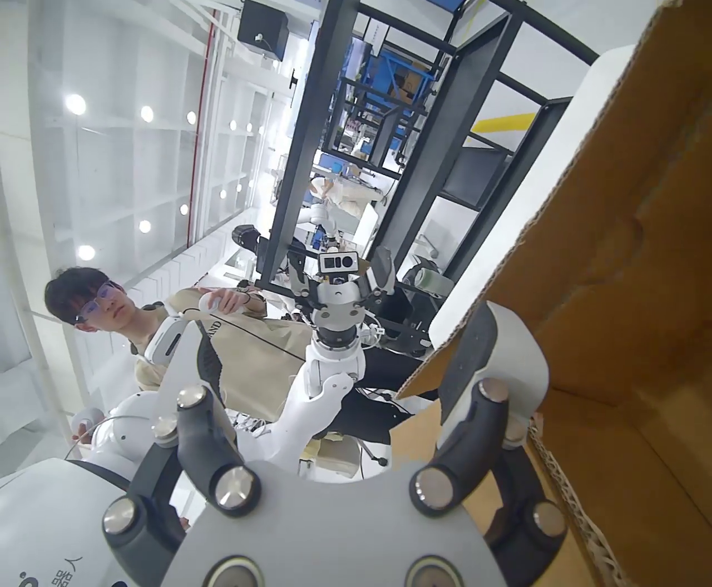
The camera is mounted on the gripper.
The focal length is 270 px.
Could you estimate how far pixel <587, 526> is from the camera in cm?
13.1 cm
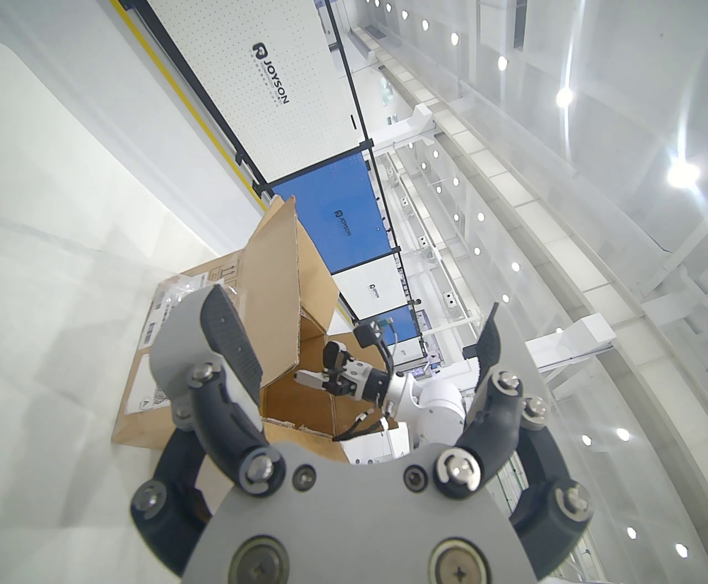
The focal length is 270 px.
Could you estimate how far pixel <251, 181> is from the camera in cm?
235.6 cm
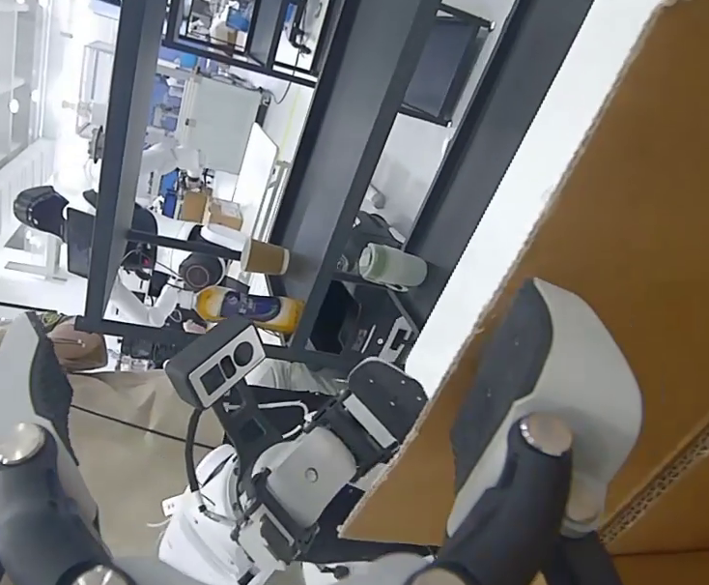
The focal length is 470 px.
Could you estimate how far pixel <179, 543> is from the camera in cm?
41.9 cm
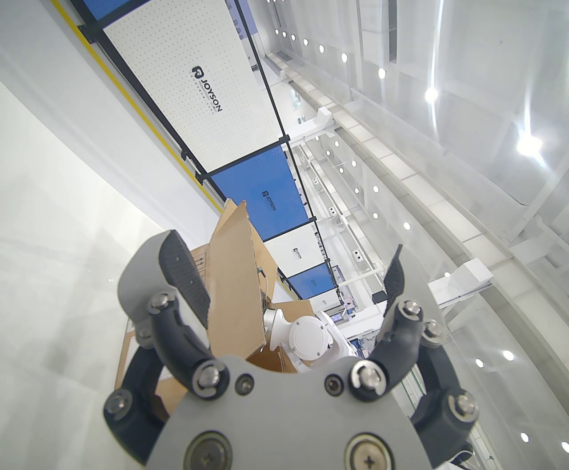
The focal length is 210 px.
Could you estimate how far pixel <290, 105> is from the camera in cm?
833.2 cm
